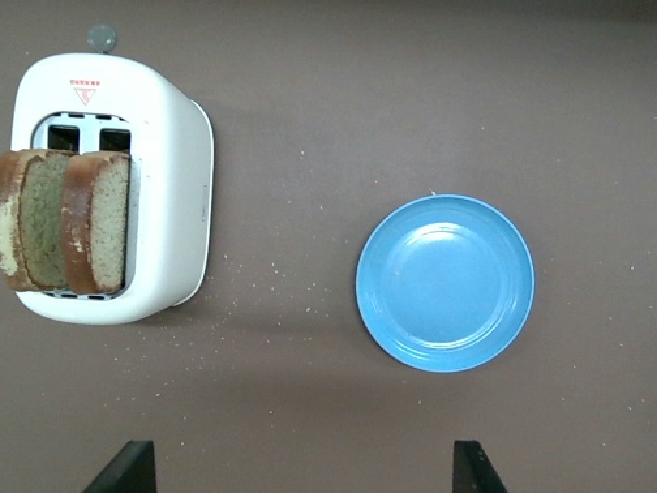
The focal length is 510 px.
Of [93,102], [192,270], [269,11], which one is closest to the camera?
[93,102]

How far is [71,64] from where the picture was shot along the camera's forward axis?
16.02 inches

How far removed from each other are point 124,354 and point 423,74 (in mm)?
463

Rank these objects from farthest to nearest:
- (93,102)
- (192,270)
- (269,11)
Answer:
(269,11), (192,270), (93,102)

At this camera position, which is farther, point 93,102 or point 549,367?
point 549,367

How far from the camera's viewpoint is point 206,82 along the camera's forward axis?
56.5cm

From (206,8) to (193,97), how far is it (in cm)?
9.7

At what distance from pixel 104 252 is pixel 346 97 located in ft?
1.049

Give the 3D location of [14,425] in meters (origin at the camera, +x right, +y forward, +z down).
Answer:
(-0.361, 0.577, 0.206)

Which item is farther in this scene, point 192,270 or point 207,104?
point 207,104

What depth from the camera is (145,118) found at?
408 millimetres

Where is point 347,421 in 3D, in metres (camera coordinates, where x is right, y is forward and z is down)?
(0.022, 0.584, 0.205)

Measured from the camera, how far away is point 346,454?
0.586 m

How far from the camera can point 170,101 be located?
424 mm

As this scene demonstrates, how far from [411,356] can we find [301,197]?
218mm

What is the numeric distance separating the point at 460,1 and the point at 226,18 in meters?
0.262

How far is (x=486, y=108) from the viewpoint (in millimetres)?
572

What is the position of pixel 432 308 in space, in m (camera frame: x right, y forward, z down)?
(0.118, 0.573, 0.071)

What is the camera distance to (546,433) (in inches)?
23.19

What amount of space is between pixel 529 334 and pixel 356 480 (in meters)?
0.267

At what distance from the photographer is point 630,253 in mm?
582

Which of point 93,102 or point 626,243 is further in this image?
point 626,243

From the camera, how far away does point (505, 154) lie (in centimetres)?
57.5
